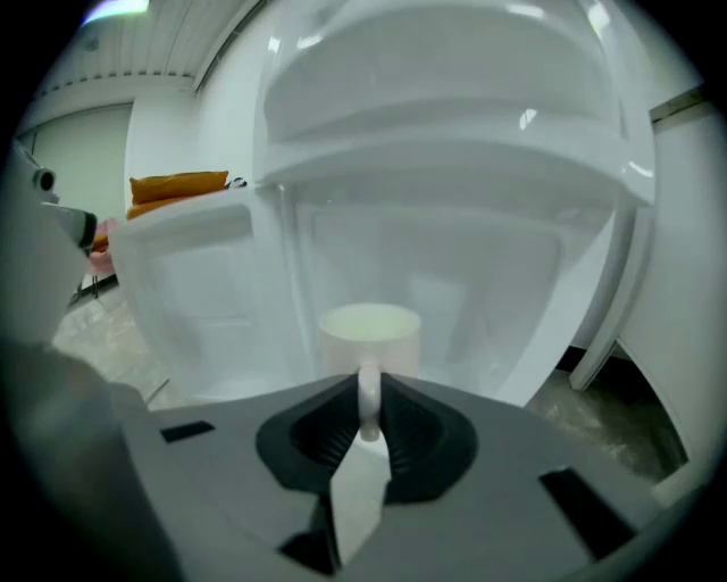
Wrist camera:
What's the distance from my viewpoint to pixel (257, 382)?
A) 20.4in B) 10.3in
B)
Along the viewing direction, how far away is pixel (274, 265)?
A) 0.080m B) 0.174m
B)
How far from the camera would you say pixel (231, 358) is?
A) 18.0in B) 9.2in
B)
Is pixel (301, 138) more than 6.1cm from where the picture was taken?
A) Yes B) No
A)
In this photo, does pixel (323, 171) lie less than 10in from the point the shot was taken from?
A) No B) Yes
B)
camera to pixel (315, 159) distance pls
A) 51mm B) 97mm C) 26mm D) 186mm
B)
